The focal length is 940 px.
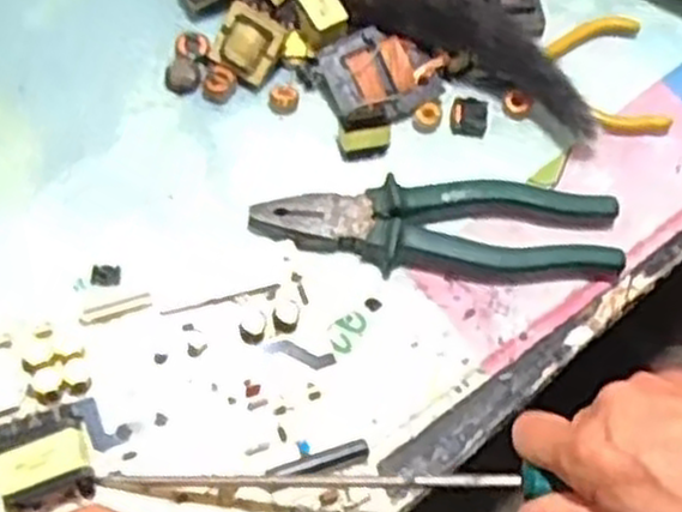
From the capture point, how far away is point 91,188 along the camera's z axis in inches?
20.38

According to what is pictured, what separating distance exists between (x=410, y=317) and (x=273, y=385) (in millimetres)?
83

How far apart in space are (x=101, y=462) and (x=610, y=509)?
0.233 metres

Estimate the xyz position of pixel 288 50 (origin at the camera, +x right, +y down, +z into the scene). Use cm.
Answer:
(-3.1, -12.2, 55.8)

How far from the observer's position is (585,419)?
14.61 inches

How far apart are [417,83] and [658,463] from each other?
27.6 centimetres

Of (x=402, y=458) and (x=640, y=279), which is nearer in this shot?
(x=402, y=458)

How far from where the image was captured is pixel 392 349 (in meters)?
0.488

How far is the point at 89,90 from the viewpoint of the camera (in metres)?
0.547

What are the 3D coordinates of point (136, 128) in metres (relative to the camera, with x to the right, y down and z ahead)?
(-0.117, -0.073, 0.538)

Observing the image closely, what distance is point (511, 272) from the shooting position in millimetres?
502

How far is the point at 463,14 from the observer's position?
523 millimetres

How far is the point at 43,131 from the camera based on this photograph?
1.740 feet

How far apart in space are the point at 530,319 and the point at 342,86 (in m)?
0.169

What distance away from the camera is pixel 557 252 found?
19.68 inches

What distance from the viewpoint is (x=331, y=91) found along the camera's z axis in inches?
21.29

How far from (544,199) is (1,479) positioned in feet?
1.012

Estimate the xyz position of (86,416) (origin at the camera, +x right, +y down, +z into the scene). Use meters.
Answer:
(-0.123, 0.078, 0.452)

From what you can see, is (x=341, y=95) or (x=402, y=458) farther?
(x=341, y=95)

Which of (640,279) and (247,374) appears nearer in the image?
(247,374)

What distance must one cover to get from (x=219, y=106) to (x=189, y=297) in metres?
0.124
